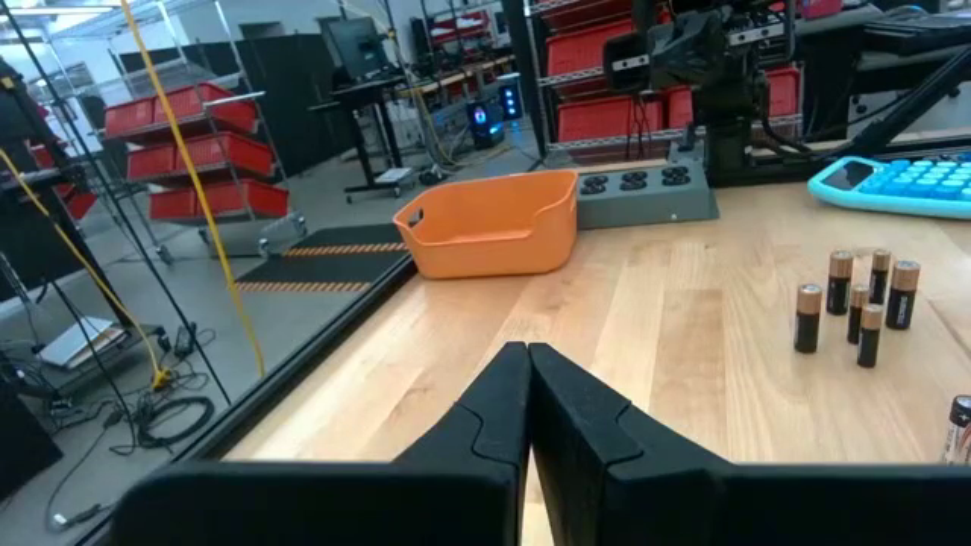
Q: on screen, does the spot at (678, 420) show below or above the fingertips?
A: The spot at (678, 420) appears below the fingertips in the image.
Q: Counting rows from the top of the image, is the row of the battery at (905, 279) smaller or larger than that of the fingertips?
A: The row number is smaller for the battery at (905, 279).
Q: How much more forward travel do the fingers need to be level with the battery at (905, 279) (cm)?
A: Something like 21.0cm.
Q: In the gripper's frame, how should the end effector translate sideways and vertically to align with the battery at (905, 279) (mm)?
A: It's 267mm to the right and 57mm down in the gripper's frame.
